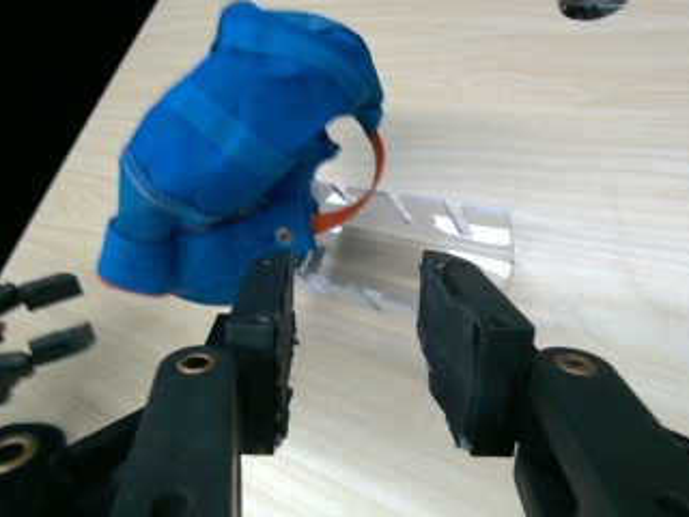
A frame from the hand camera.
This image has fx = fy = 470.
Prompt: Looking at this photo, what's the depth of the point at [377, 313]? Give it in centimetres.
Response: 34.1

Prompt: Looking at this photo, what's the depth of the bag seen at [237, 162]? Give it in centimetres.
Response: 19.2

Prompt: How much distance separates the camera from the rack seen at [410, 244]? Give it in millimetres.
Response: 351

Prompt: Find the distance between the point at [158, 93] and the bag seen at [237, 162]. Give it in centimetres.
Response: 42.9

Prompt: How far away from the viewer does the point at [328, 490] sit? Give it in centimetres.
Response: 30.7

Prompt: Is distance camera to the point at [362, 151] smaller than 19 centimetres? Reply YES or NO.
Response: NO.

